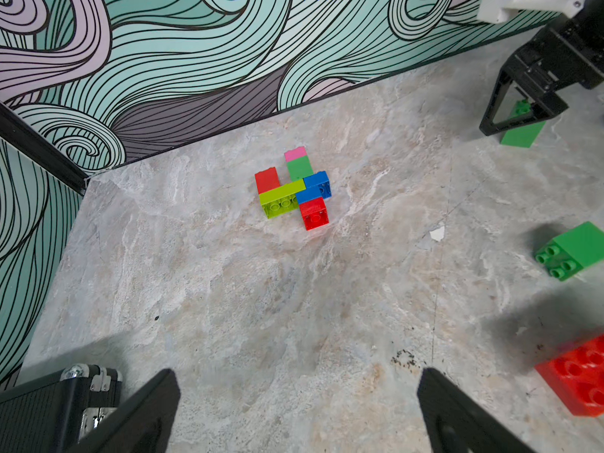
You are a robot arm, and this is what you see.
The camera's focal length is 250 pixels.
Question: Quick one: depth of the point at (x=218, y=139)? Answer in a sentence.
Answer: The distance from the camera to the point at (x=218, y=139) is 49.2 centimetres.

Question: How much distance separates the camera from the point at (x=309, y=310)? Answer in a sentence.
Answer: From the viewpoint of this photo, the point at (x=309, y=310) is 29.0 centimetres away.

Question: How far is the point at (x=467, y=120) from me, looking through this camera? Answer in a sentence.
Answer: Relative to the camera, the point at (x=467, y=120) sits at a depth of 38.4 centimetres.

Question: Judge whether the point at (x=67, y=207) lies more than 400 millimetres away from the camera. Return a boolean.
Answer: True

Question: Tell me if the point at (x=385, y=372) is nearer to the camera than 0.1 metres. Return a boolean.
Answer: False

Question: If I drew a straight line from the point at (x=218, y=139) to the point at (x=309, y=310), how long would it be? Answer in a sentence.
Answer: Measured in 3D, the distance from the point at (x=218, y=139) to the point at (x=309, y=310) is 36.3 centimetres.

